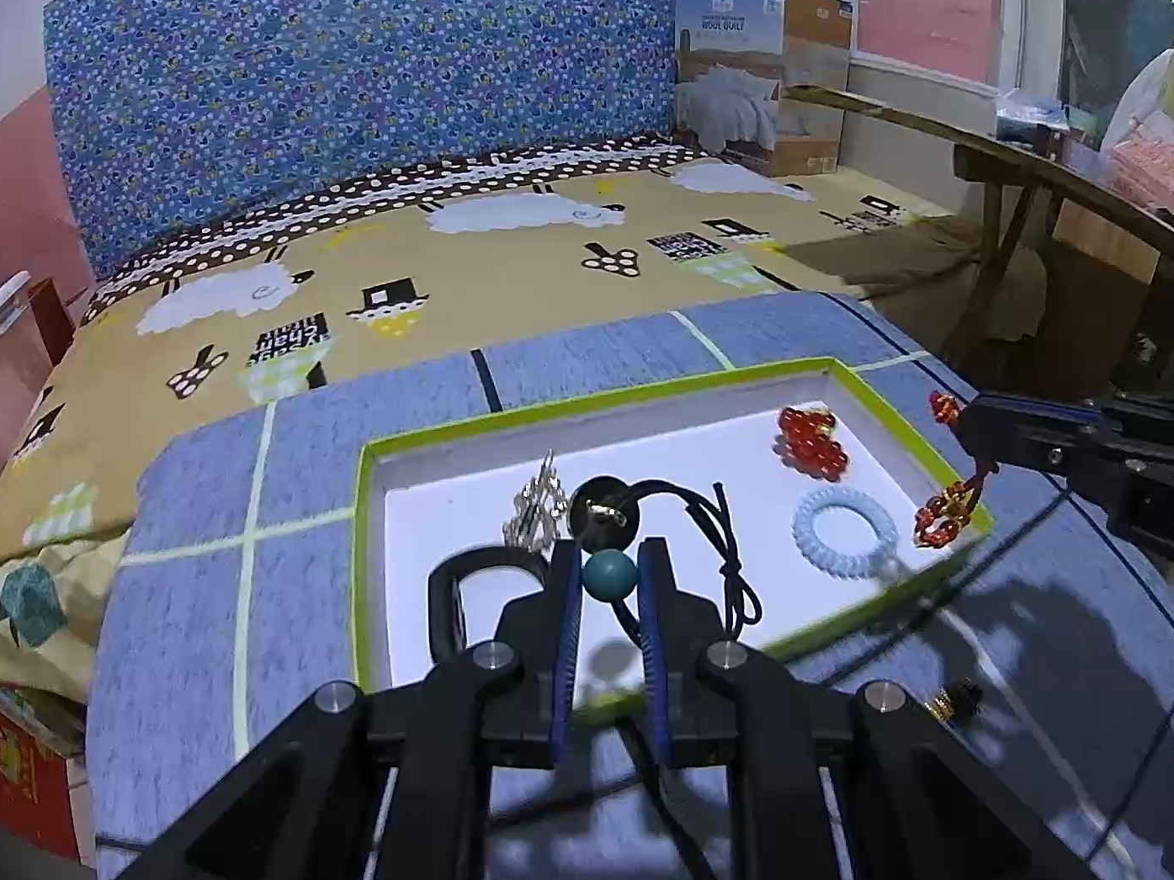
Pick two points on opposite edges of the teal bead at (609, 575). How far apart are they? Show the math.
Actual span ≈ 1.2 cm
Opposite edges: (590, 556), (628, 594)
Apparent span = √((628 − 590)² + (594 − 556)²) = 54 px
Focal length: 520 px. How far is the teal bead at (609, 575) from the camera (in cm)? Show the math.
Depth = focal length × actual span ÷ apparent span = 520 × 1.2 ÷ 54 = 11.6 cm
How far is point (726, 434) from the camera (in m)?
0.293
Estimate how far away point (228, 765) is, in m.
0.132
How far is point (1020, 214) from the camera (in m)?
0.604
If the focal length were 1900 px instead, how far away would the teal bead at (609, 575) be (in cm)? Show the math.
Depth = focal length × actual span ÷ apparent span = 1900 × 1.2 ÷ 54 = 42.2 cm
